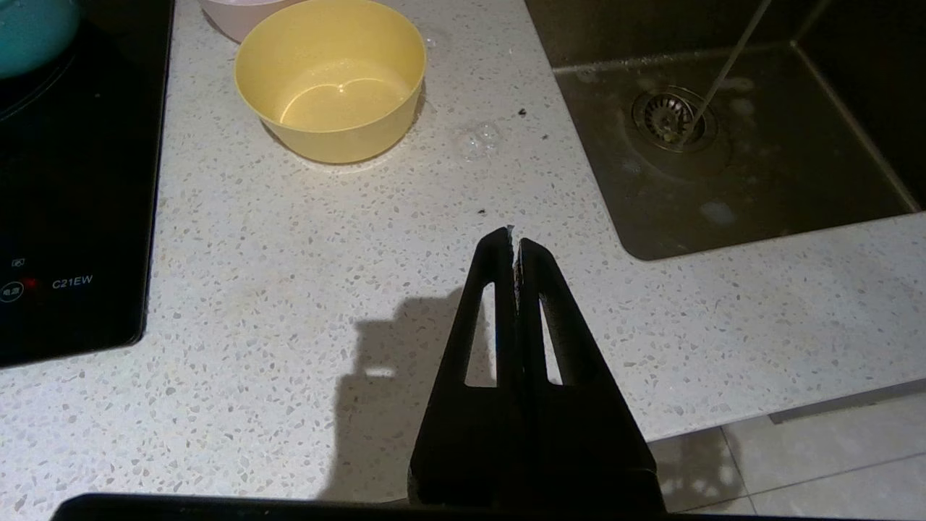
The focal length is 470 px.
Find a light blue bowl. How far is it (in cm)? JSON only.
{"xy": [40, 22], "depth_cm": 33.0}
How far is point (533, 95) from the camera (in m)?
0.360
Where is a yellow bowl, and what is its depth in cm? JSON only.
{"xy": [329, 62], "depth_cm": 36.4}
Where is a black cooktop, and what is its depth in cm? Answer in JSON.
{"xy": [82, 109], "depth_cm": 33.3}
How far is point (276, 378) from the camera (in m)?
0.258
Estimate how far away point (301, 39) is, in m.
0.346
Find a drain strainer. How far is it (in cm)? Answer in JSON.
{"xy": [663, 107], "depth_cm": 65.4}
